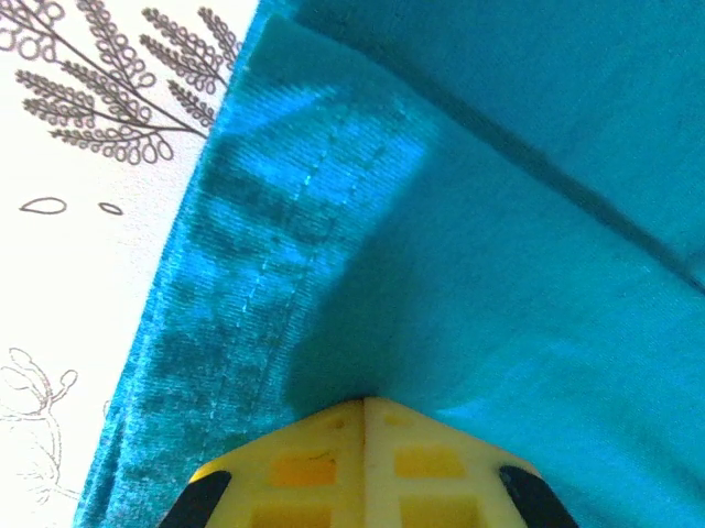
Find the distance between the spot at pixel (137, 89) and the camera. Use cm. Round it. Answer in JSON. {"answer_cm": 6}
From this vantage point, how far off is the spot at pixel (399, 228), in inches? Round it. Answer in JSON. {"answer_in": 3}
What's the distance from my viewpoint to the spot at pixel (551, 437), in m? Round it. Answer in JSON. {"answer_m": 0.11}
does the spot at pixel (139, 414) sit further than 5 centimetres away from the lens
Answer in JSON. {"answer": true}
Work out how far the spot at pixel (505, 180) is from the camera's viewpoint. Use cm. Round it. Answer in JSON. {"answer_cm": 8}
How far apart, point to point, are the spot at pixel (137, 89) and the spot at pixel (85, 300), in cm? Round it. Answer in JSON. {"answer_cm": 4}
